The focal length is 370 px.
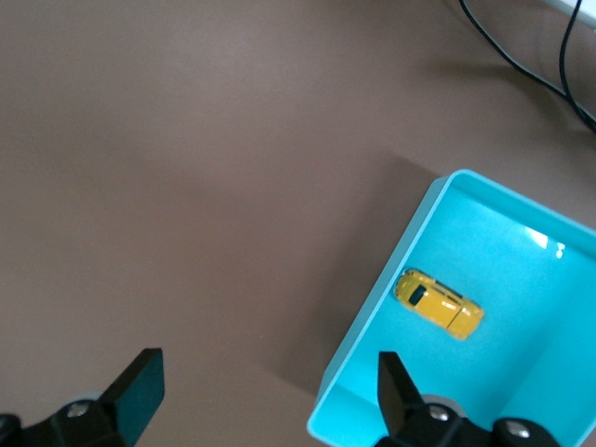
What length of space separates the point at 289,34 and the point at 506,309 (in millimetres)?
421

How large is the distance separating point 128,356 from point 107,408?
479mm

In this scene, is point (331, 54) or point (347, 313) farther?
point (347, 313)

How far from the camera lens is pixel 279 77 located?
0.44 meters

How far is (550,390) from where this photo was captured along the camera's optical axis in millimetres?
398

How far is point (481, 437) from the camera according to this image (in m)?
0.10

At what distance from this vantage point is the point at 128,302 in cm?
51.7

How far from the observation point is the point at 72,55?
1.546 ft

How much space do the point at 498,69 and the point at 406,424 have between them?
0.43 metres

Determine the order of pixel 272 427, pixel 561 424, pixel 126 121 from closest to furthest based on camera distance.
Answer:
pixel 561 424
pixel 126 121
pixel 272 427

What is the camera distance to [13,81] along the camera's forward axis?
0.49 m

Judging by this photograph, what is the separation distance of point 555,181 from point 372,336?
0.28m

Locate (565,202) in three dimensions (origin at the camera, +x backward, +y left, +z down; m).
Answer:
(-0.416, -0.306, -0.024)

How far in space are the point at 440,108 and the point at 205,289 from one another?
1.221 feet

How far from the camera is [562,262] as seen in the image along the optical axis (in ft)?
1.40

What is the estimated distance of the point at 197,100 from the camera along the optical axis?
0.46m

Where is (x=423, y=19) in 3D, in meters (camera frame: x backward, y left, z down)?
(-0.408, -0.140, -0.228)

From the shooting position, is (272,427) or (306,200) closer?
(306,200)

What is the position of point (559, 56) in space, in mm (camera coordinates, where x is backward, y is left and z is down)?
(-394, -283, -181)

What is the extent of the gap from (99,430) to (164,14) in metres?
0.48

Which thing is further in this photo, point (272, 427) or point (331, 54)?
point (272, 427)

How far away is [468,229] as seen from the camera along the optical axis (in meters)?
0.44

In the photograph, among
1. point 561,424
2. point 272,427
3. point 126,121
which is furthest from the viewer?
point 272,427
